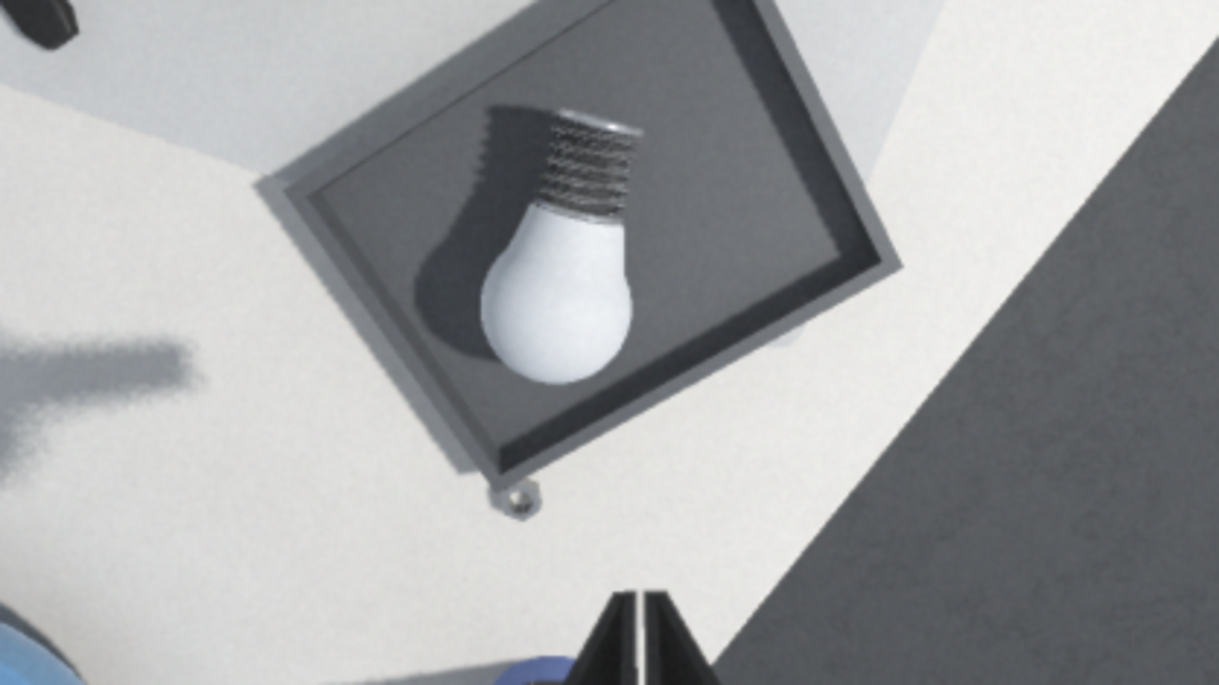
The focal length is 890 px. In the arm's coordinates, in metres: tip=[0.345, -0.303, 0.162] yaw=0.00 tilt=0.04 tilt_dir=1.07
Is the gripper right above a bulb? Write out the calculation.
Bulb: pixel (567, 257)
Going straight down, the gripper lands at: (629, 343)
Error right in the picture ≈ -0.016 m
Error up in the picture ≈ 0.034 m
Picture right, in the arm's axes = (cos(yaw), sin(yaw)) = (cos(0.00), sin(0.00)) = (1.000, 0.000)
Picture up, in the arm's axes = (-sin(yaw), cos(yaw)) = (0.000, 1.000)
Move = error right · picture right + error up · picture up = -0.016 · (1.000, 0.000) + 0.034 · (0.000, 1.000) = (-0.016, 0.034) m
Goal = tip + move = (0.345, -0.303) + (-0.016, 0.034) = (0.329, -0.269) m
Distance to move = √((-0.016)² + 0.034²) = 0.038 m
Lined up (within 0.02 m)? 0.038 ≥ 0.02, so no
